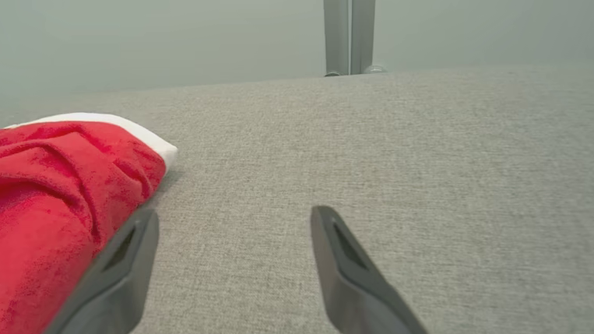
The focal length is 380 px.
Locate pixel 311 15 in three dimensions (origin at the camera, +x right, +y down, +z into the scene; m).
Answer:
(0.020, -0.235, 0.624)

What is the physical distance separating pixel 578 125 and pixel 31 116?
0.458 m

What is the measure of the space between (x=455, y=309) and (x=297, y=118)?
0.571ft

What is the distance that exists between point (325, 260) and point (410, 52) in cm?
61.3

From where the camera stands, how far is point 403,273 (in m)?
0.180

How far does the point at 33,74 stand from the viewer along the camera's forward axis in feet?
2.390

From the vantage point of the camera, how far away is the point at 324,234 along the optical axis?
0.326 feet

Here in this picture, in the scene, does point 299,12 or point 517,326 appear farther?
point 299,12

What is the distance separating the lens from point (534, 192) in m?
0.217

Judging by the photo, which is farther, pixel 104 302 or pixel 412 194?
pixel 412 194

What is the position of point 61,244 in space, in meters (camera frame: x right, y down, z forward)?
(-0.110, 0.036, 0.162)

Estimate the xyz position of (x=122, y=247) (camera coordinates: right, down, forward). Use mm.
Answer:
(-41, 19, 85)

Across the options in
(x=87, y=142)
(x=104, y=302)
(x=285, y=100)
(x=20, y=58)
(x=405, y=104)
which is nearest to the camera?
(x=104, y=302)

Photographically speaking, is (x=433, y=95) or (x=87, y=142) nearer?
(x=87, y=142)

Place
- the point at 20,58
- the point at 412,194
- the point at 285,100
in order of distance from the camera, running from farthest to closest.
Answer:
the point at 20,58
the point at 285,100
the point at 412,194

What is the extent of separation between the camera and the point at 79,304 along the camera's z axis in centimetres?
6.7

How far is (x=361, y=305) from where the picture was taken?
3.19 inches

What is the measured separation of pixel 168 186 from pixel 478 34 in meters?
0.551

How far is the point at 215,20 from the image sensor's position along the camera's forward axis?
0.635 metres

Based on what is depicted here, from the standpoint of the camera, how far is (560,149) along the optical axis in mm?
245

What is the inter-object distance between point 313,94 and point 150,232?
265mm

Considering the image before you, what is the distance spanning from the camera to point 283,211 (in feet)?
0.705

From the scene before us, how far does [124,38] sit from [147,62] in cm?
5.7
